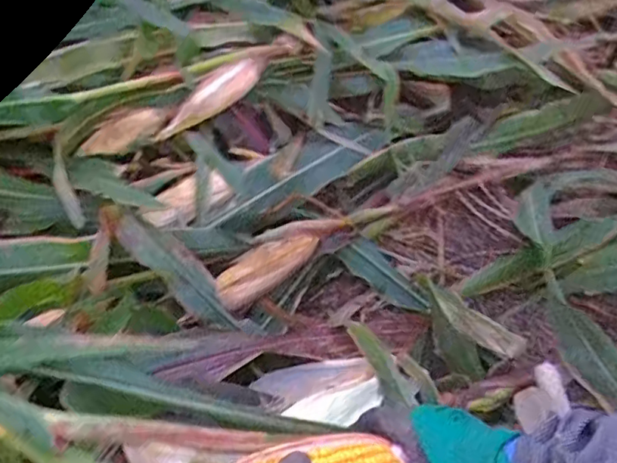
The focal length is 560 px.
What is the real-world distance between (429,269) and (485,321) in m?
0.151

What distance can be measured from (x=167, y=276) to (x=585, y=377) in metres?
0.540

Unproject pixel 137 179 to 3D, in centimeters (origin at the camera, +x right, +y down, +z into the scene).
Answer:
(-25.7, -7.8, 83.6)

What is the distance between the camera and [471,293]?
33.39 inches

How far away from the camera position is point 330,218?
0.844m

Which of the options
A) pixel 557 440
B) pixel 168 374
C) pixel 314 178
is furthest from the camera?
pixel 314 178

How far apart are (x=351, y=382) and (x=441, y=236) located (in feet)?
1.137

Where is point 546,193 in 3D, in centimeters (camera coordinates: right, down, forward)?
(38.7, -6.2, 90.8)

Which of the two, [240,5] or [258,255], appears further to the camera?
[240,5]

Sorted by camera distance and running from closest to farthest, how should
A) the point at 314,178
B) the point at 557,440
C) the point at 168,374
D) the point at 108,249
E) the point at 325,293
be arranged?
the point at 557,440 → the point at 168,374 → the point at 108,249 → the point at 325,293 → the point at 314,178

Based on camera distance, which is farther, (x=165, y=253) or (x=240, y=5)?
(x=240, y=5)

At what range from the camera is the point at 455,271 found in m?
0.835

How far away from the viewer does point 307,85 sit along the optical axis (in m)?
0.895

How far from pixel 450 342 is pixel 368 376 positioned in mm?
151

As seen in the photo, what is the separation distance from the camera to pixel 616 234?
33.32 inches

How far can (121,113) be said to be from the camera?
884 millimetres

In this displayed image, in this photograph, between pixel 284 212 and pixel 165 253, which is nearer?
pixel 165 253

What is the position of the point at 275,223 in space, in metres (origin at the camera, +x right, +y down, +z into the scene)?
(-0.051, -0.012, 0.858)

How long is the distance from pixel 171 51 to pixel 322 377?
0.576m

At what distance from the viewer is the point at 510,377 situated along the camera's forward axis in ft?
2.186

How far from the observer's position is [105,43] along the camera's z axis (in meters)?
0.868

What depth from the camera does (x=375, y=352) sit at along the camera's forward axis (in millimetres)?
642

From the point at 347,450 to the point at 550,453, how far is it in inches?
5.65
